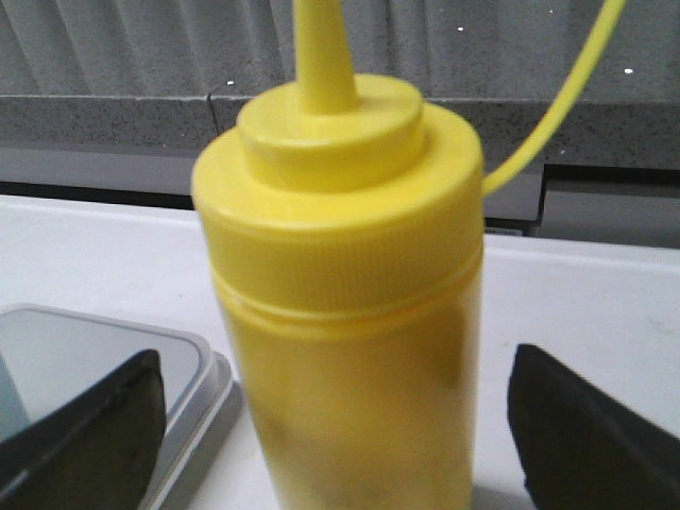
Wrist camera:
Q: How far back from the lens is the spot at (x=232, y=97) in cm? No need to be exact.
A: Approximately 36 cm.
Q: What's the distance from my viewpoint to the spot at (x=16, y=475) in cm? No need to be exact.
A: Approximately 7 cm.
Q: Guess how far the spot at (x=352, y=218) is from the lens. Measure in cm. No need to be exact.
A: Approximately 9 cm.
